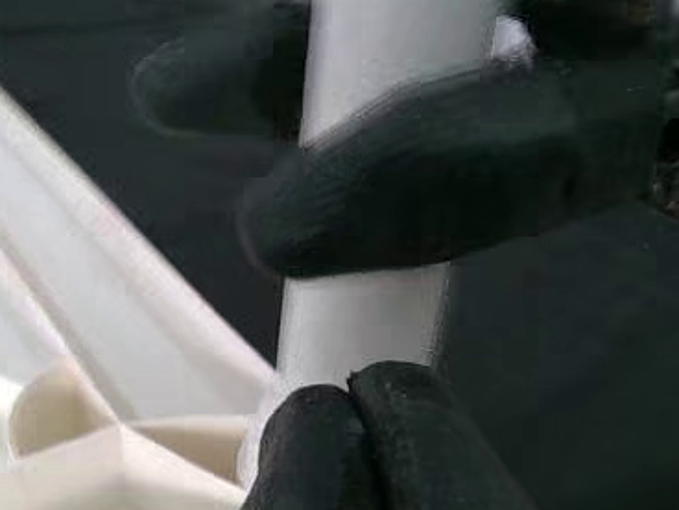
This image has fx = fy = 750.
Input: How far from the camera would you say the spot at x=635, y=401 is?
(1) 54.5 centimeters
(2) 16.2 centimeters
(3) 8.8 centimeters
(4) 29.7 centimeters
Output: 4
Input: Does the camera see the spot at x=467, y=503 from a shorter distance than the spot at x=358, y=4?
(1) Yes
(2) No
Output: 1
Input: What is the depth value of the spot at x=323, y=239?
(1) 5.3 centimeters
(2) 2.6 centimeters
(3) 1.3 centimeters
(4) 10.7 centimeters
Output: 4
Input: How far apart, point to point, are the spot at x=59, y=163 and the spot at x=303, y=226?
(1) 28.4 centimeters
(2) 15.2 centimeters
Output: 1
